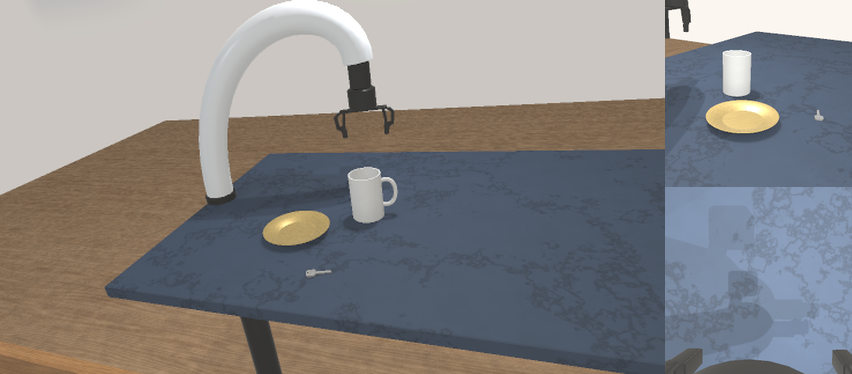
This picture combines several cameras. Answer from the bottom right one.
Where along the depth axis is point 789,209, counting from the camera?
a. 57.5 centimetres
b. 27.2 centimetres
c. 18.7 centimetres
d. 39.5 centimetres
b
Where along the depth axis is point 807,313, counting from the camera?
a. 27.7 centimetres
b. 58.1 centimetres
a
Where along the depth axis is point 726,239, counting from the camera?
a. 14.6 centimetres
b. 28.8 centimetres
b
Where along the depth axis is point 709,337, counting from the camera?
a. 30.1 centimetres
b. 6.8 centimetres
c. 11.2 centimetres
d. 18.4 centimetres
a
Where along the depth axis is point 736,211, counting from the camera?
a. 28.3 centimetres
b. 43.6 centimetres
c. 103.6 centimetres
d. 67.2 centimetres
a
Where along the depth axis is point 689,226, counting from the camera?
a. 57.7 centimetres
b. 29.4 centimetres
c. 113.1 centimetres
b
